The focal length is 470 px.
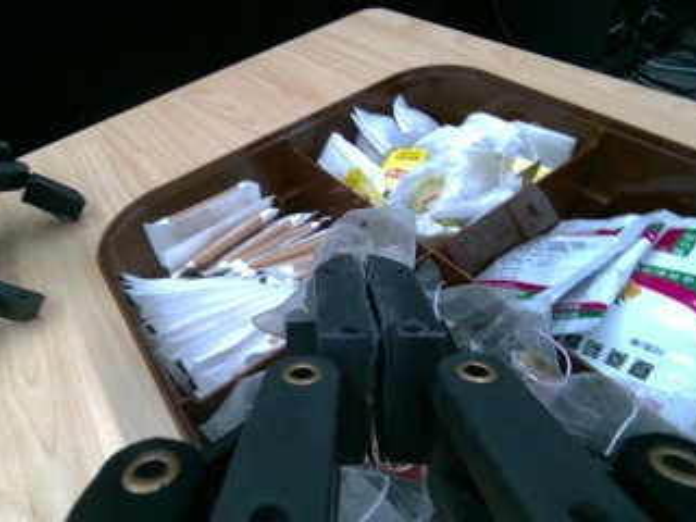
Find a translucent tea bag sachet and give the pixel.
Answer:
(381, 229)

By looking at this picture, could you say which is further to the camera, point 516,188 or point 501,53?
point 501,53

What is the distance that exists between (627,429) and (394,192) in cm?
14.5

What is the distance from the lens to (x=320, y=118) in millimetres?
291

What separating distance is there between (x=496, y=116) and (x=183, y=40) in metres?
0.847

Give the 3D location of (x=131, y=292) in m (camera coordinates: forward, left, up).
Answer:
(0.211, 0.100, -0.015)

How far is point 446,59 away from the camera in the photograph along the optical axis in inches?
18.01

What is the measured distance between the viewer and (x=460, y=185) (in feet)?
0.829

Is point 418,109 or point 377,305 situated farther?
point 418,109

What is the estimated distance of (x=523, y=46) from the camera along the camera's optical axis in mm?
1473

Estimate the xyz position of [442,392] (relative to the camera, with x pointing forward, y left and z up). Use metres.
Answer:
(0.071, -0.014, -0.020)

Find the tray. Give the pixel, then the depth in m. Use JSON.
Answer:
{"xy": [120, 233], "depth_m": 0.237}

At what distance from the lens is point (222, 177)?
26.7 cm

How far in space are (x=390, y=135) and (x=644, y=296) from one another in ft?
0.536

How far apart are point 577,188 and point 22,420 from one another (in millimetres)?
321

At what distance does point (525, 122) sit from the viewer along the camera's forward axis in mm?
289

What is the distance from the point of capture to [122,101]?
3.003ft

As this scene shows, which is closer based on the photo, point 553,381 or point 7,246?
point 553,381

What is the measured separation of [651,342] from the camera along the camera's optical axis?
18.5 centimetres
